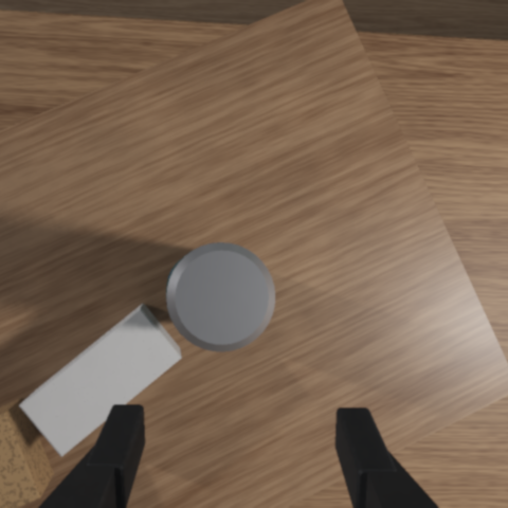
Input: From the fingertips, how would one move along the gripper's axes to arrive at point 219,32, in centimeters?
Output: 1.6 to the left, 13.6 up and 31.3 forward
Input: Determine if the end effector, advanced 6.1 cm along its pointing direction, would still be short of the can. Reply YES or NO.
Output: YES.
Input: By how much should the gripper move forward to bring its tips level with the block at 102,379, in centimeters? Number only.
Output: 19.6
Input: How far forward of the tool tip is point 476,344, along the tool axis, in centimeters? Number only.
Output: 27.9
